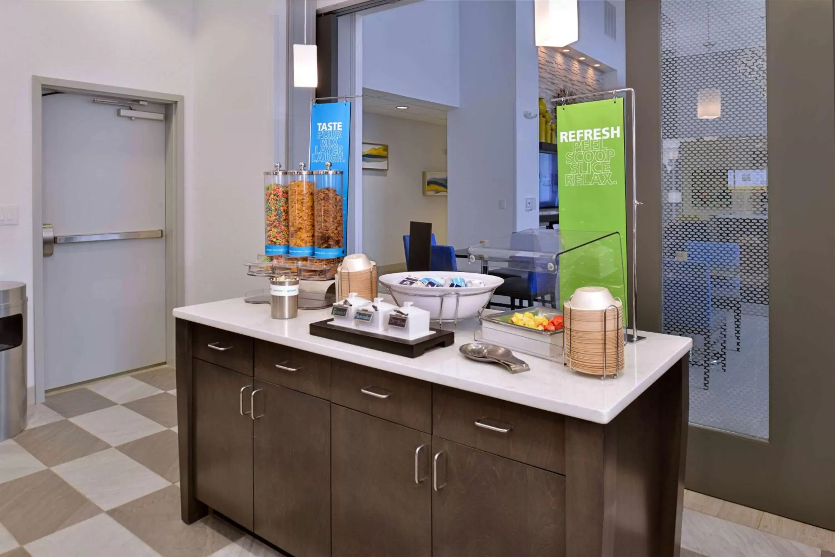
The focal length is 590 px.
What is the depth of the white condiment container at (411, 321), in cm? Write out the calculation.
Edges: (387, 321), (429, 321)
Physical size ≈ 12.4 cm
Size in pixels = 429 - 387 = 42 px
Distance = focal length · physical size / size in pixels = 590 · 12.4 / 42 = 174.2 cm
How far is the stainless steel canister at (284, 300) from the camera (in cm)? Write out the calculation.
Edges: (284, 275), (284, 319)
Physical size ≈ 16.5 cm
Size in pixels = 319 - 275 = 44 px
Distance = focal length · physical size / size in pixels = 590 · 16.5 / 44 = 221.2 cm
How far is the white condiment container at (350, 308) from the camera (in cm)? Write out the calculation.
Edges: (356, 293), (334, 323)
Physical size ≈ 12.3 cm
Size in pixels = √((356 - 334)² + (323 - 293)²) = 37 px
Distance = focal length · physical size / size in pixels = 590 · 12.3 / 37 = 196.1 cm
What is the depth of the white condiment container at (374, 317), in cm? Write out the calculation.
Edges: (380, 297), (367, 331)
Physical size ≈ 11.3 cm
Size in pixels = √((380 - 367)² + (331 - 297)²) = 36 px
Distance = focal length · physical size / size in pixels = 590 · 11.3 / 36 = 185.2 cm
